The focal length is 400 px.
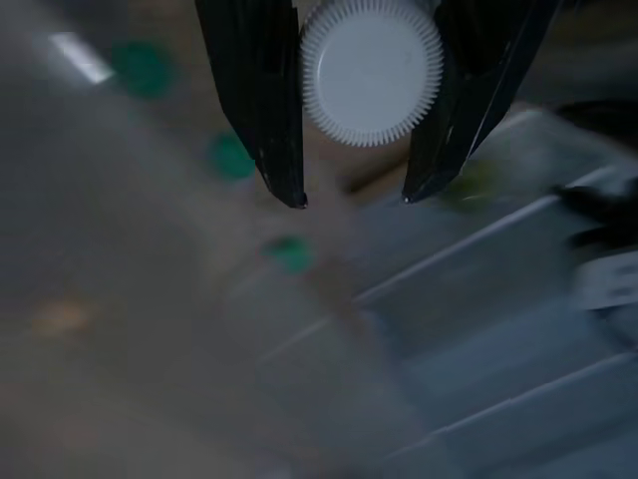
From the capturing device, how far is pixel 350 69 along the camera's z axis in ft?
0.245

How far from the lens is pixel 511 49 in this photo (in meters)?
0.065

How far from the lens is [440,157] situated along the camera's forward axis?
0.084 metres

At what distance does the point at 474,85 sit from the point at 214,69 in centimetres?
4.8

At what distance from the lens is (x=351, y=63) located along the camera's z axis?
74 millimetres

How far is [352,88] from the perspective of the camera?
0.251 ft

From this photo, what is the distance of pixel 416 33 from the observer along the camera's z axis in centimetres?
7.1

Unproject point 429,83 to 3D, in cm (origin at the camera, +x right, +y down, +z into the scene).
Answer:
(2.1, -3.2, 7.5)

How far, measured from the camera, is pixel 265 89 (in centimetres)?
7.2

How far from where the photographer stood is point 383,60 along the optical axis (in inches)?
2.90

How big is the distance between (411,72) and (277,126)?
27 millimetres

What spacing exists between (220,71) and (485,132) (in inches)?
2.08

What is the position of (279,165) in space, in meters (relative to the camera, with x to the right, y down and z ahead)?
(-0.009, -0.018, 0.086)

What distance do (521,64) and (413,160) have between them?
34 millimetres

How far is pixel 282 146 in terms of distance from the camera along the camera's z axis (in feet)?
0.266

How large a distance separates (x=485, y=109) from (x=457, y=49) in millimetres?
12

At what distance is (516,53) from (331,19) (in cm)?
3.2

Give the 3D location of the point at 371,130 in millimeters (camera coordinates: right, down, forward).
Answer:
(11, -25, 81)
